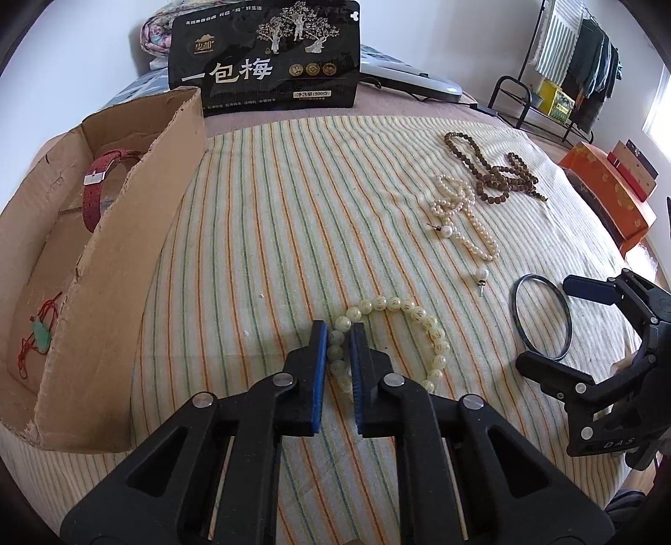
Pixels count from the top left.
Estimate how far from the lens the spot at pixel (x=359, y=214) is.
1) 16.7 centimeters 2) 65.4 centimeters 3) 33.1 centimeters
1
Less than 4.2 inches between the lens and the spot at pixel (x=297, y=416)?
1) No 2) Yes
2
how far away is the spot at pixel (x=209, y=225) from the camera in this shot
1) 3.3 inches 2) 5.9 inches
2
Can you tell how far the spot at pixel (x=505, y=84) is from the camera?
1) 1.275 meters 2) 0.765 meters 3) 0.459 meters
1
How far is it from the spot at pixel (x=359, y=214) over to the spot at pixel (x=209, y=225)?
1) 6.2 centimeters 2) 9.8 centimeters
2
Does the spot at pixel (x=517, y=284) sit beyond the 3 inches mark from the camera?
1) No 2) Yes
2
